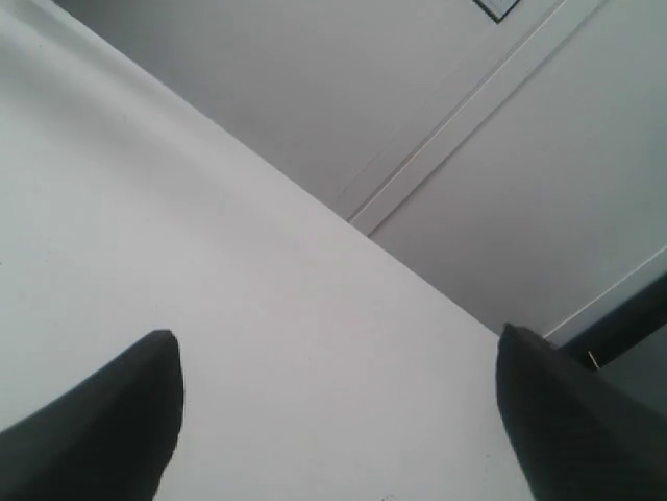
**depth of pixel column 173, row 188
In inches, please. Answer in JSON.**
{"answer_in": 21.6}

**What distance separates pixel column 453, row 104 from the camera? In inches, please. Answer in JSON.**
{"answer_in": 38.8}

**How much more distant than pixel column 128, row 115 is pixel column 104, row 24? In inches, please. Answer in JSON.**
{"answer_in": 15.9}

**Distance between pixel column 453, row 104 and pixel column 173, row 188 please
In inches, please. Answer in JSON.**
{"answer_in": 24.6}

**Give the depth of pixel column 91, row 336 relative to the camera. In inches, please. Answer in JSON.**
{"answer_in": 13.0}

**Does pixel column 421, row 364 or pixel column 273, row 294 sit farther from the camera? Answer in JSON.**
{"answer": "pixel column 421, row 364"}

